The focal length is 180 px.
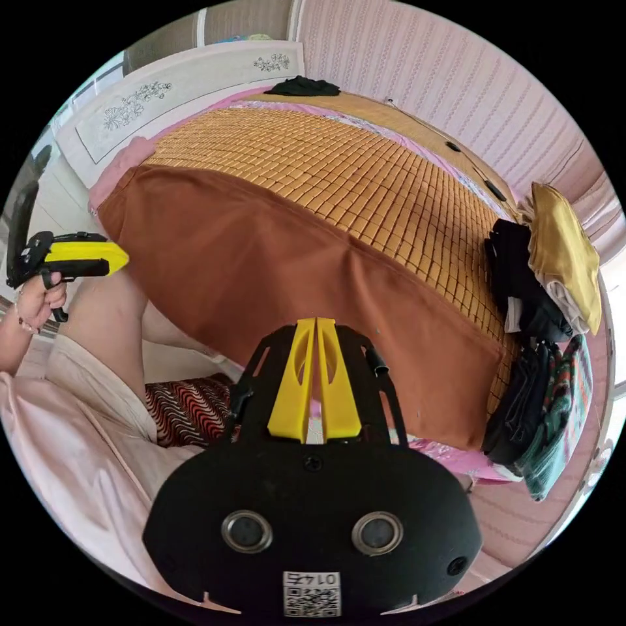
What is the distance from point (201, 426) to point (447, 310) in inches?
23.10

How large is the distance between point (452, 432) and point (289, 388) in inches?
14.79

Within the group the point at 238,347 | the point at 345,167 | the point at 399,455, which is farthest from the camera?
the point at 345,167

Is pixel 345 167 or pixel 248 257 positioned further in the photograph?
pixel 345 167

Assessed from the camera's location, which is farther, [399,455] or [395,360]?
[395,360]

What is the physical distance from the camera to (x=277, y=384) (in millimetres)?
74

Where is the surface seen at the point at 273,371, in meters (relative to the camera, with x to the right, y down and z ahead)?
(-0.019, 0.024, 0.080)

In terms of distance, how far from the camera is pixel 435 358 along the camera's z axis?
0.280 meters

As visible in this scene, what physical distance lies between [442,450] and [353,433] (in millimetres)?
372

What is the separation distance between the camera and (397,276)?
30.0cm

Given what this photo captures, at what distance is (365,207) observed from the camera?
1.180 ft

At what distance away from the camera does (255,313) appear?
0.857 feet

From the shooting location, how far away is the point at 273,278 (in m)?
0.274

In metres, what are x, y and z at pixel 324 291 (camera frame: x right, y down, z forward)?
(0.015, -0.043, 0.281)

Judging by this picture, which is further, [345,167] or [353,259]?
[345,167]

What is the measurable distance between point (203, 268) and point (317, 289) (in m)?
0.194

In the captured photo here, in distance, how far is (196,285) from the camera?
0.847 feet

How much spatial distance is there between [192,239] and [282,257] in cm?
17.5

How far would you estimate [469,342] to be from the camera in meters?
0.294

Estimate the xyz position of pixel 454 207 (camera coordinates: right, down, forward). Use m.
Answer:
(0.446, -0.354, 0.412)

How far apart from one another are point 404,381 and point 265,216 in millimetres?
373

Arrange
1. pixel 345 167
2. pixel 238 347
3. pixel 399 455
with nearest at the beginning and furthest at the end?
pixel 399 455
pixel 238 347
pixel 345 167

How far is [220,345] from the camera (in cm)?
24.7
